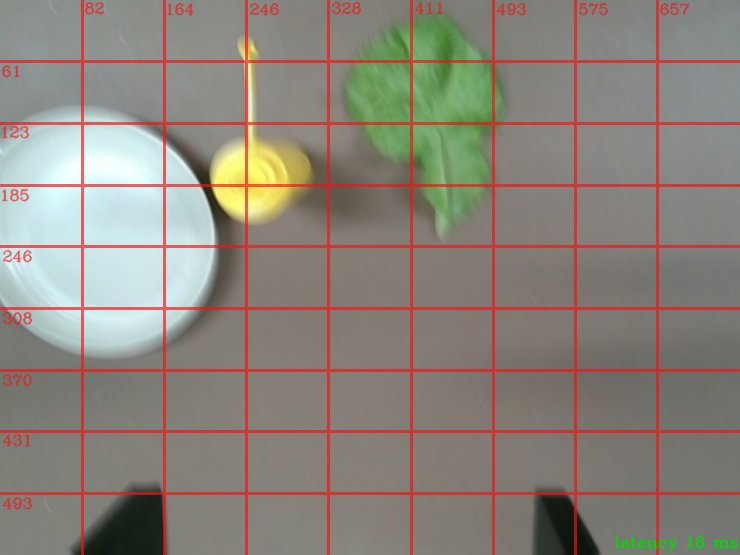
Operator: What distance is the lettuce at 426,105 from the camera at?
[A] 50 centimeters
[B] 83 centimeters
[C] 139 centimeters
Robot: [A] 50 centimeters
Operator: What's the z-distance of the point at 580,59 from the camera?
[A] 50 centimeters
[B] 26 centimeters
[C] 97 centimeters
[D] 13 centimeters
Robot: [A] 50 centimeters
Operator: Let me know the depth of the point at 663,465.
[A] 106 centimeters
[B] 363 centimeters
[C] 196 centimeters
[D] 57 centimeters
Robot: [D] 57 centimeters
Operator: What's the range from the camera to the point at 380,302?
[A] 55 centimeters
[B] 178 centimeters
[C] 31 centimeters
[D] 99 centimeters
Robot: [A] 55 centimeters
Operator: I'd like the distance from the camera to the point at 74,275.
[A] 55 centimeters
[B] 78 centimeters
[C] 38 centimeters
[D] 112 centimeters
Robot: [A] 55 centimeters
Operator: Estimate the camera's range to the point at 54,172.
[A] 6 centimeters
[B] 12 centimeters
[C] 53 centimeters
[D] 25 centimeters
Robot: [C] 53 centimeters
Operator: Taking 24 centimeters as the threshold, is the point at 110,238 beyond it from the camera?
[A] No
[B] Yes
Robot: [B] Yes
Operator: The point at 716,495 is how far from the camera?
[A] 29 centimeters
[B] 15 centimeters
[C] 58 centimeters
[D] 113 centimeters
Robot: [C] 58 centimeters
